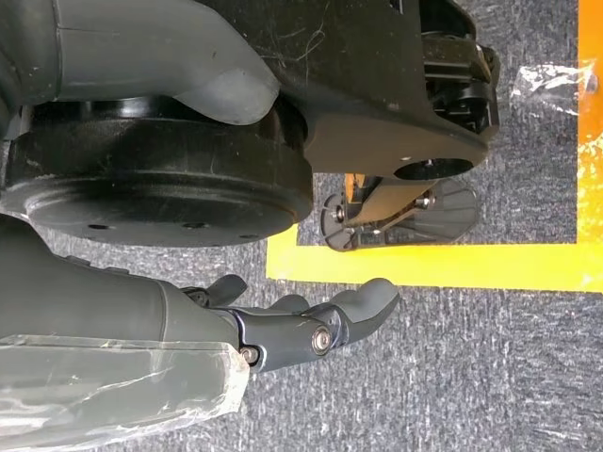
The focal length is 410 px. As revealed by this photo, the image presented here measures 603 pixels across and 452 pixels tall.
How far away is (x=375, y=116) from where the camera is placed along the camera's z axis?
0.188 metres

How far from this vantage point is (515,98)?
2.334 ft

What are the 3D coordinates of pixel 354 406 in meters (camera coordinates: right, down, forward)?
(0.100, 0.342, 0.767)

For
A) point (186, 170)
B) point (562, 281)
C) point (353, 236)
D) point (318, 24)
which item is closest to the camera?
point (186, 170)

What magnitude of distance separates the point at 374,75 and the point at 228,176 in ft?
0.300

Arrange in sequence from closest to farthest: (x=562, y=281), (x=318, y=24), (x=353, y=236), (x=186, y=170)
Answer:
(x=186, y=170) < (x=318, y=24) < (x=562, y=281) < (x=353, y=236)

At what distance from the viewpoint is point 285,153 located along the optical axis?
0.502 feet

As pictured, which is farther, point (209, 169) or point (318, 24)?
point (318, 24)

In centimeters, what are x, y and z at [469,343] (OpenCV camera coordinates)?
(28.1, 19.7, 68.7)

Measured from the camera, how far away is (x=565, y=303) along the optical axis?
2.073ft

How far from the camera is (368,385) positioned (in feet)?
2.488

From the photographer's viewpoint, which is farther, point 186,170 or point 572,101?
point 572,101

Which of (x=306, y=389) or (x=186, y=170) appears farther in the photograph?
(x=306, y=389)

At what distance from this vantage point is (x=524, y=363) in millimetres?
645

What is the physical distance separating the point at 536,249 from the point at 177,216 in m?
0.668

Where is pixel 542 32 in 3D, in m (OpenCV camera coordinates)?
(0.410, -0.330, 0.707)

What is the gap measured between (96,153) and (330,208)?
69.3 centimetres

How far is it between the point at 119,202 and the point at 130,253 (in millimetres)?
1101

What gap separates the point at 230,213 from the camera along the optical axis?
0.488ft

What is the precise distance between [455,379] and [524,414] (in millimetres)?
107

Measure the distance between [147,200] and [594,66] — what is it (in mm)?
782

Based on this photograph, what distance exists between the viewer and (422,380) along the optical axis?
2.343 ft

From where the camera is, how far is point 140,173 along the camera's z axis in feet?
0.408
